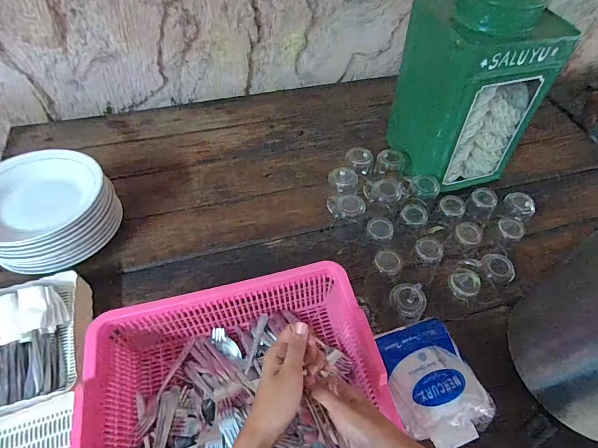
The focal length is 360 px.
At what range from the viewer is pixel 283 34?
3.354ft

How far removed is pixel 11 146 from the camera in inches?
38.75

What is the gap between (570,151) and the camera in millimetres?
937

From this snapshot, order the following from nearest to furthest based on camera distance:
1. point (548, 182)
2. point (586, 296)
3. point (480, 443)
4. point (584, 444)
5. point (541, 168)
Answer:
point (586, 296) < point (584, 444) < point (480, 443) < point (548, 182) < point (541, 168)

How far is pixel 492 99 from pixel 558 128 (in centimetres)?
43.4

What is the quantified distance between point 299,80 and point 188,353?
2.841ft

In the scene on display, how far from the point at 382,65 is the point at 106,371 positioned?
43.10 inches

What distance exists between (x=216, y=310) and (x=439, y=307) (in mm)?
424

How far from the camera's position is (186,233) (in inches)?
31.00

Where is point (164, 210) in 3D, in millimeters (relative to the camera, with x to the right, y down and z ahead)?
(-288, -25, 824)

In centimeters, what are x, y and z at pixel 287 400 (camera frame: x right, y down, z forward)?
(-1.0, 17.2, 33.9)

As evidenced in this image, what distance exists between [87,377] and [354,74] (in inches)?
41.90

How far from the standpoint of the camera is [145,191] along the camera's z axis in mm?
847

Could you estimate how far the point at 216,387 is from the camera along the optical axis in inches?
21.27

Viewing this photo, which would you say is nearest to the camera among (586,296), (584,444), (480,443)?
(586,296)

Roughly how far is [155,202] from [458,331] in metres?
0.69

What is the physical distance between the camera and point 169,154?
36.87 inches

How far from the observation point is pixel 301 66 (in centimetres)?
110.7

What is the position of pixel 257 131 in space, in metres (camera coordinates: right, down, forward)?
(-0.103, -0.243, 0.992)

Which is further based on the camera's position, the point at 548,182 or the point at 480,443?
the point at 548,182

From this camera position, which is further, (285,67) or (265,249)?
(285,67)

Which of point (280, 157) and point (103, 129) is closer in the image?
point (280, 157)

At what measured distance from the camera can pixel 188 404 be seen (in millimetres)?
551
